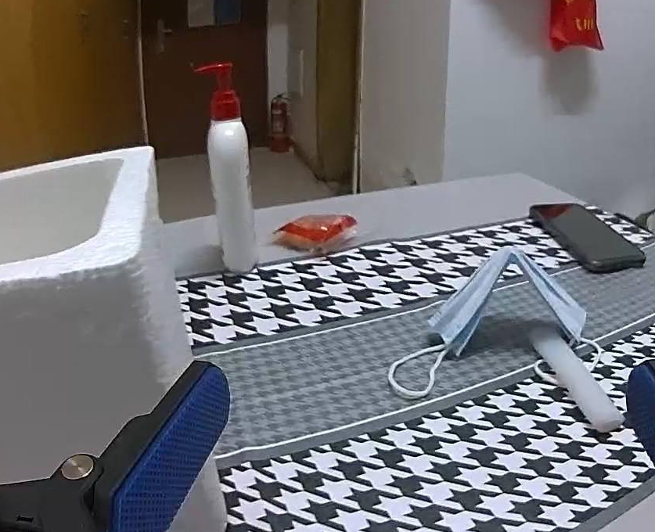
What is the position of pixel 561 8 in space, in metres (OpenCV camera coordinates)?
(0.746, -0.854, 1.292)

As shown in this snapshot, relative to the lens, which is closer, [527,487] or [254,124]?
[527,487]

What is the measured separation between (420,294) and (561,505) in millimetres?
238

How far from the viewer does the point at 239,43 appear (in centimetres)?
353.4

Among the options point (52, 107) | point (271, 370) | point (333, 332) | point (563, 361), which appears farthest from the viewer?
point (52, 107)

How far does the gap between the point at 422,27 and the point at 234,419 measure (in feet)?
5.00

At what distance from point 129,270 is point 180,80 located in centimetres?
386.2

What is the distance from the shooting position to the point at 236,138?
42.9 cm

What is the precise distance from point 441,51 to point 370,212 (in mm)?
1040

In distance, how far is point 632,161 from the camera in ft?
5.71

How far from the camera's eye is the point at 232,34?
3.49 metres

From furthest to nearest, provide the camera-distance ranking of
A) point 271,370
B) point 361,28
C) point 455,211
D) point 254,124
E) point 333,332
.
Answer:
point 254,124 → point 361,28 → point 455,211 → point 333,332 → point 271,370

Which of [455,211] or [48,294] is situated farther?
[455,211]

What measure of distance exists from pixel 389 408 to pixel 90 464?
24.8 centimetres

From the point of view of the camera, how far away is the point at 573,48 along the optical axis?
1.43 meters

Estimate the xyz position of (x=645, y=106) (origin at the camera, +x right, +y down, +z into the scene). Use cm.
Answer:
(132.4, -67.2, 163.4)

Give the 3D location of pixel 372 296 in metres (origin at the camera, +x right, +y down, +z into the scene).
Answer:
(0.040, 0.027, 0.430)

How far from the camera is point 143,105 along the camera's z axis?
3.55 m

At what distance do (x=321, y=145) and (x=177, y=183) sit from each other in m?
1.05

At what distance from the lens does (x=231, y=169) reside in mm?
431

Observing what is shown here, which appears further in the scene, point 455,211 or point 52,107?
point 52,107

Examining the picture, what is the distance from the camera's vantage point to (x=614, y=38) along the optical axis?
1457 mm

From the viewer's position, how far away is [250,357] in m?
0.36
